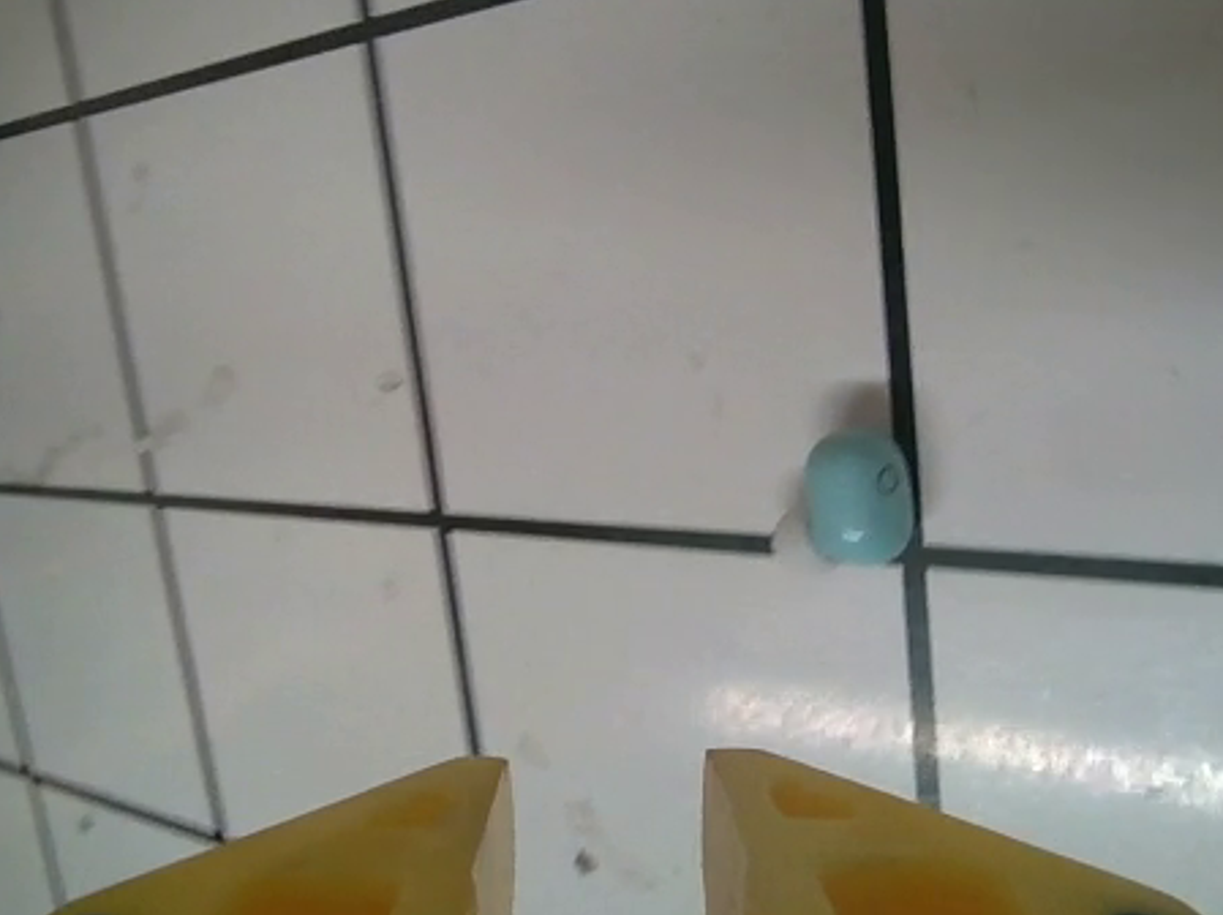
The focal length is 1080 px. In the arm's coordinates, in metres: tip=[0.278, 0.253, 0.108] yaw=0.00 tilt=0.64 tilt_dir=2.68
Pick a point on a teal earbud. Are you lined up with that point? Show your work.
Teal earbud: pixel (859, 496)
Going straight down, the gripper lands at: (937, 526)
Gap right in the image ≈ -0.009 m
Gap up in the image ≈ 0.007 m
Image right, in the arm's axes = (cos(yaw), sin(yaw)) = (cos(0.00), sin(0.00)) = (1.000, 0.000)
Image up, in the arm's axes = (-sin(yaw), cos(yaw)) = (0.000, 1.000)
Move = gap right · image right + gap up · image up = -0.009 · (1.000, 0.000) + 0.007 · (0.000, 1.000) = (-0.009, 0.007) m
New position = tip + move = (0.278, 0.253) + (-0.009, 0.007) = (0.269, 0.260) m
Distance to move = √((-0.009)² + 0.007²) = 0.011 m
Lined up (within 0.02 m)? 0.011 < 0.02, so yes
